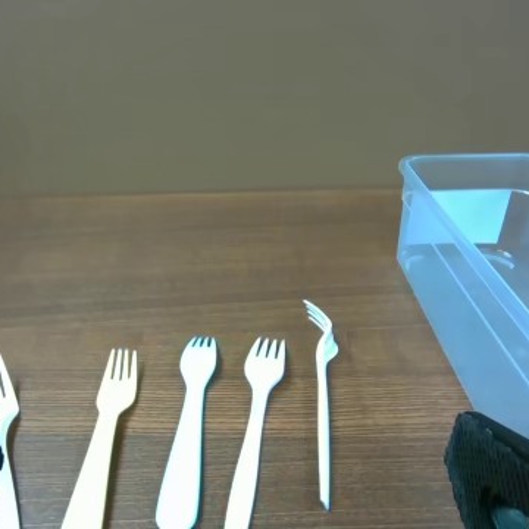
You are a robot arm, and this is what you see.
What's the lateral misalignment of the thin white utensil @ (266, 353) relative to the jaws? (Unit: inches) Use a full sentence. The side offset from the fingertips to the thin white utensil @ (266, 353) works out to 1.2 inches to the right.
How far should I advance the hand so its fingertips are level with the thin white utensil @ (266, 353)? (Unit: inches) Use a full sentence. Looking down the gripper's axis, the fingertips are behind the thin white utensil @ (266, 353) by 8.8 inches.
